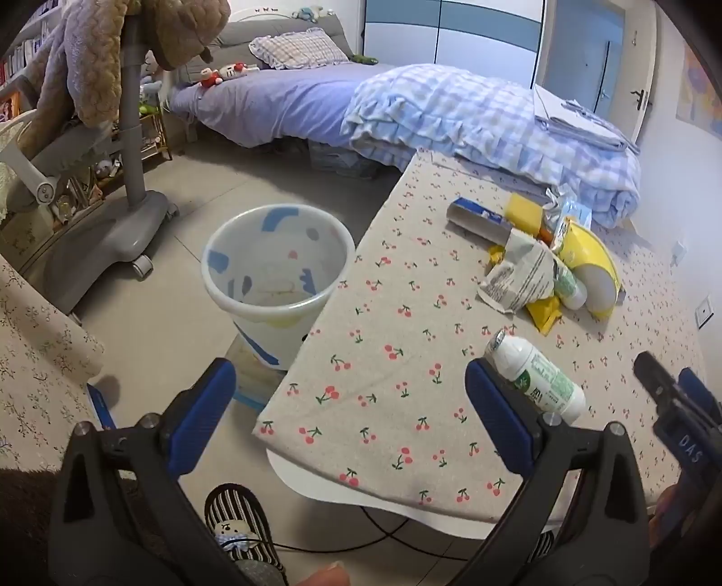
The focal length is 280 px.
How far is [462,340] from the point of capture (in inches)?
9.47

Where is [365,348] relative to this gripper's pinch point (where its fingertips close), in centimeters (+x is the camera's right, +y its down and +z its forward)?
(1.4, 2.1, 10.2)

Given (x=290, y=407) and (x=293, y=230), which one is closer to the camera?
(x=290, y=407)

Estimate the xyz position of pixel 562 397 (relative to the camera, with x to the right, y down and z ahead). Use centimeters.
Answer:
(17.9, 9.6, 16.8)

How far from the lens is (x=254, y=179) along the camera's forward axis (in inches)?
41.02

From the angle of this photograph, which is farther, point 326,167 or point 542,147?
point 326,167

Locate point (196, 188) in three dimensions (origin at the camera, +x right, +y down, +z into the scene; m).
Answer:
(-0.653, -0.406, 1.007)

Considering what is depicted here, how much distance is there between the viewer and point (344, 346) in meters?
0.233

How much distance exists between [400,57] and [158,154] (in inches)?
87.79

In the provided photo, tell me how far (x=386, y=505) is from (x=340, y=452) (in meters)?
0.053

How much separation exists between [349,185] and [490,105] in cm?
64.8

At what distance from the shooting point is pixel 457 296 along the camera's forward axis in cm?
27.5

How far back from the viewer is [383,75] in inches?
21.59

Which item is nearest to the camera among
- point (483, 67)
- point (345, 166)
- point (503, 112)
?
point (503, 112)

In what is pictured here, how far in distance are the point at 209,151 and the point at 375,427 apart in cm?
160.9

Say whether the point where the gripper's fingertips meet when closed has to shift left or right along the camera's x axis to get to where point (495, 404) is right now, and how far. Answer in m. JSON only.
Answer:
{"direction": "right", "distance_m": 0.050}

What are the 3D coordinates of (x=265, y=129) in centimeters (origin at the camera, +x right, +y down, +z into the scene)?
(-31.6, -58.1, 89.3)

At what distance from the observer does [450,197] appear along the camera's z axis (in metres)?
0.407

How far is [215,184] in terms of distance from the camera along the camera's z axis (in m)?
1.024

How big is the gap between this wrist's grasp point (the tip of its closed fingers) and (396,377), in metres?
0.102

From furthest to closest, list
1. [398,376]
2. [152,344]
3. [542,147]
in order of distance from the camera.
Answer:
[152,344] > [542,147] > [398,376]

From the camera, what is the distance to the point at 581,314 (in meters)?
0.264

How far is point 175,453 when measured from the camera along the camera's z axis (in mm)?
55

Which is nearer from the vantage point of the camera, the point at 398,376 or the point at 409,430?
the point at 409,430

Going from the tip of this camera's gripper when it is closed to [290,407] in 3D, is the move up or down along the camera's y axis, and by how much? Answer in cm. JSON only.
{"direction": "down", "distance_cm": 5.8}

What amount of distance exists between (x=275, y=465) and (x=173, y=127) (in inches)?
74.25

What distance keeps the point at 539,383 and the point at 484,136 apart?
1.490 ft
